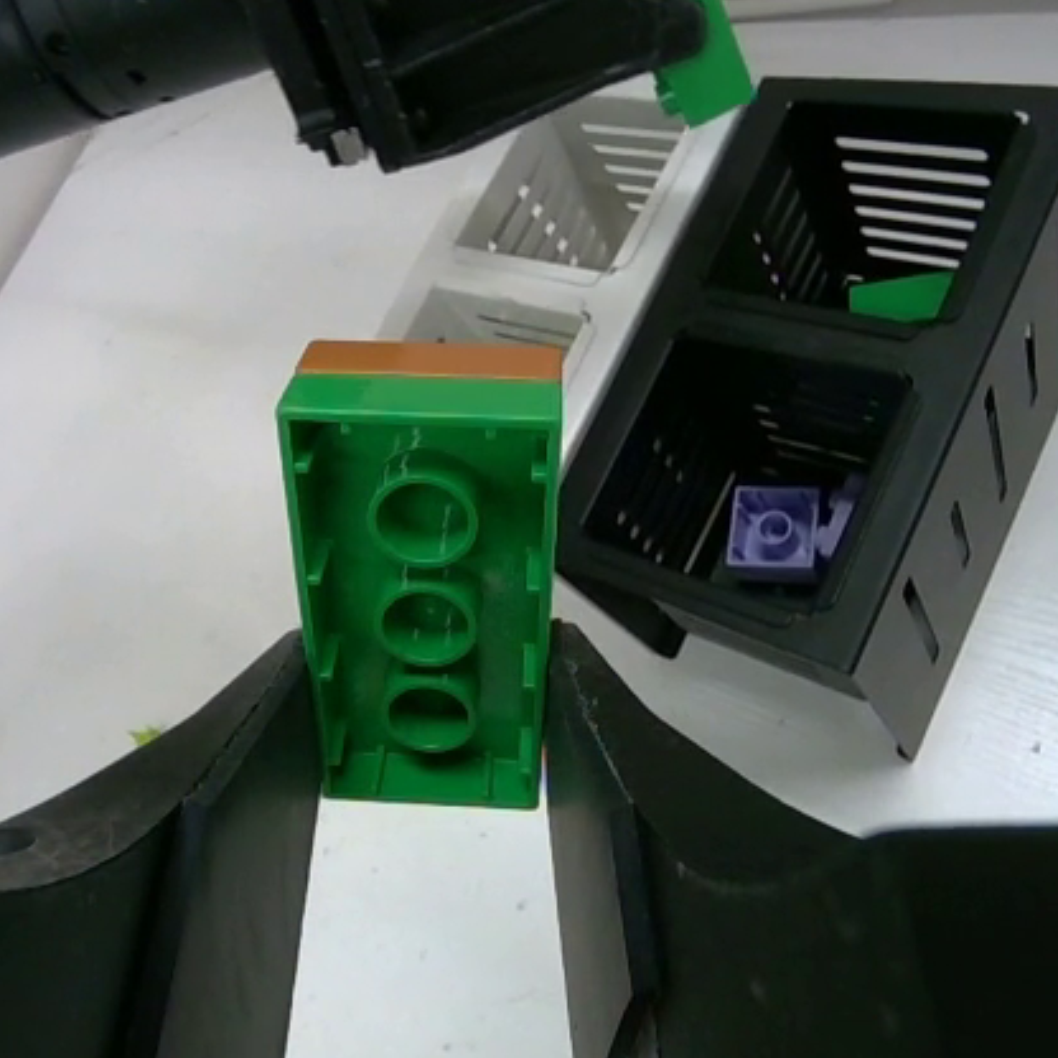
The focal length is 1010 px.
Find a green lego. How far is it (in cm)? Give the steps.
Pixel: (423, 479)
Endpoints: (295, 568), (552, 581)
Span in pixels = √((552 - 295)² + (581 - 568)²) = 257 px
True span ≈ 3.2 cm
Distance from the camera = focal length · true span / span in pixels = 1010 · 3.2 / 257 = 12.6 cm
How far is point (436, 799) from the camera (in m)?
0.145
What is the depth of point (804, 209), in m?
0.362
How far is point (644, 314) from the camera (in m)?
0.339
